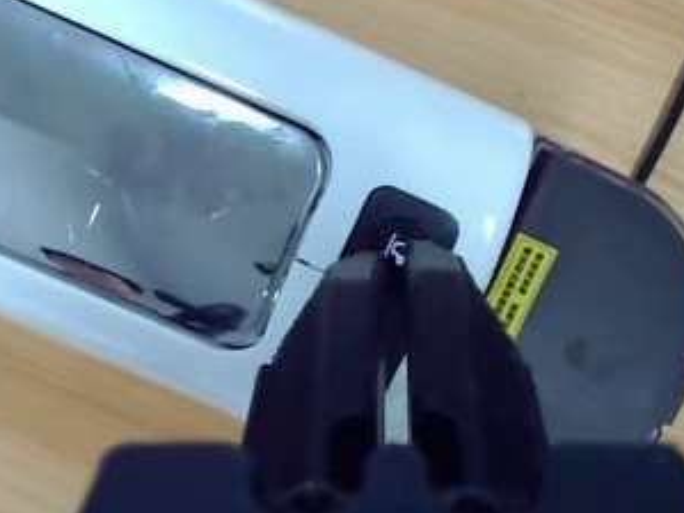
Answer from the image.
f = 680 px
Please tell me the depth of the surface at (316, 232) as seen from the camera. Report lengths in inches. 5.6 inches.
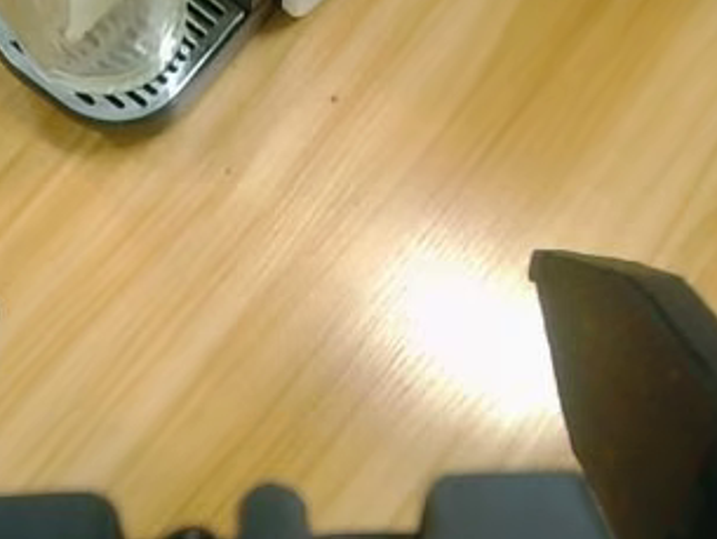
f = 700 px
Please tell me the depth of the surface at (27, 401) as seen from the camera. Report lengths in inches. 9.8 inches.
